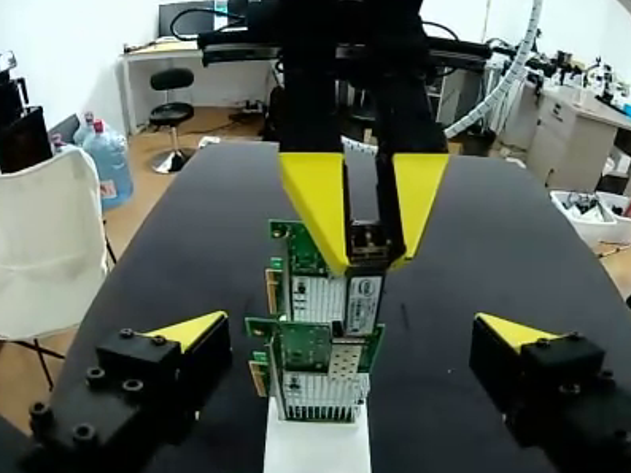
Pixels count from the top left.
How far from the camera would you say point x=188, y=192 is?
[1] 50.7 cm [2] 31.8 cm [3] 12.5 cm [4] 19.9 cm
[1]
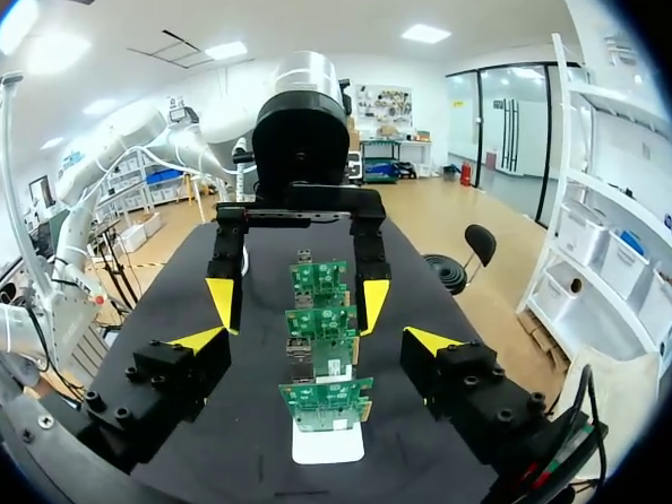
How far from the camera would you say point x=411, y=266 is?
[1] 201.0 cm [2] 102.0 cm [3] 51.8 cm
[3]
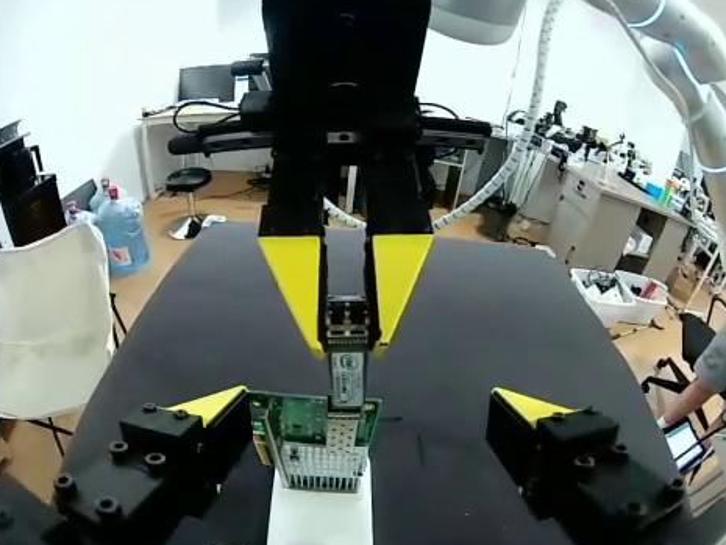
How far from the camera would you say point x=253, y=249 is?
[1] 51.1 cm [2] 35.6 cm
[1]
